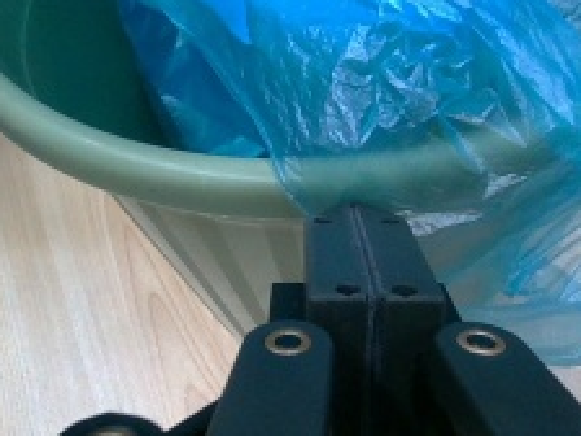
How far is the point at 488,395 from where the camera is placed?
0.062 m

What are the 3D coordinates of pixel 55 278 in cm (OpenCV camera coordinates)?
(-13.7, 3.6, 33.1)

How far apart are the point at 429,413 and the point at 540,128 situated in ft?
0.216

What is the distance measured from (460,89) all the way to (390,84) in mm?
15

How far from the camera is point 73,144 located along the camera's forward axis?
0.149 m

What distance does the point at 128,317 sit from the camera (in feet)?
1.026

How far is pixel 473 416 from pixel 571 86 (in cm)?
8.2

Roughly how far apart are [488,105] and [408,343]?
63 millimetres

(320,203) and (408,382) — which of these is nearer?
(408,382)

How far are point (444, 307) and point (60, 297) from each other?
0.957 feet

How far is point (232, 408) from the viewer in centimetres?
6.1

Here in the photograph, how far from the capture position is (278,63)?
13.8 centimetres

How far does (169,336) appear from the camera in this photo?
0.999ft

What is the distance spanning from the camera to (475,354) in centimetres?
6.9

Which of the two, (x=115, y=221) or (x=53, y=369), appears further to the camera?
(x=115, y=221)

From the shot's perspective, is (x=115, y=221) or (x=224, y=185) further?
(x=115, y=221)

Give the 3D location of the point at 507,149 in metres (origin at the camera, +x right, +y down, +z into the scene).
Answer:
(0.045, -0.014, 0.116)

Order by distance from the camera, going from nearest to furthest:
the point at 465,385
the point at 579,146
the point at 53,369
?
the point at 465,385 < the point at 579,146 < the point at 53,369

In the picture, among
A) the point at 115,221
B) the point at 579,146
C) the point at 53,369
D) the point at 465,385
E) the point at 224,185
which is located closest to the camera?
the point at 465,385

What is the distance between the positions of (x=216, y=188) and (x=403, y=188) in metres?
0.044

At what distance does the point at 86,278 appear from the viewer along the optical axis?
0.329m

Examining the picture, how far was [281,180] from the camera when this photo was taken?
0.128 m

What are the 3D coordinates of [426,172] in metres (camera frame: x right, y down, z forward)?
(0.030, -0.010, 0.122)
